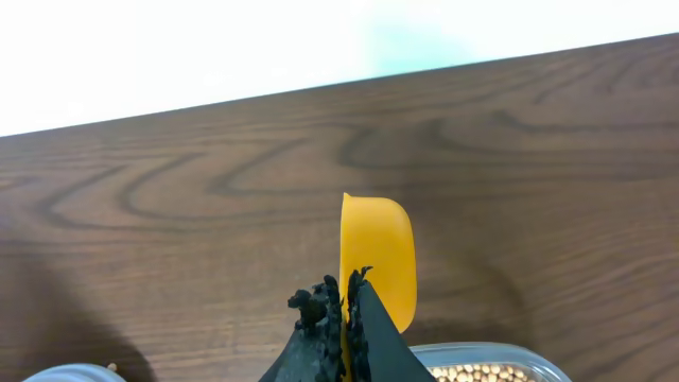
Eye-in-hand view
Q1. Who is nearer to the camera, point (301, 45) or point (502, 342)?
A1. point (502, 342)

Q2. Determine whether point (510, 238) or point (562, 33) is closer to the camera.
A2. point (510, 238)

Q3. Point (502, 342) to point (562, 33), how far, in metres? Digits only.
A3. 0.316

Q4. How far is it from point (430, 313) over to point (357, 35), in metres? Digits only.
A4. 0.266

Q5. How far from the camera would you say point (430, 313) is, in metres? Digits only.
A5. 0.295

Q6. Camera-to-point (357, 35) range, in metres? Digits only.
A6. 0.334

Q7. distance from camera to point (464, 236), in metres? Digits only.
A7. 0.315

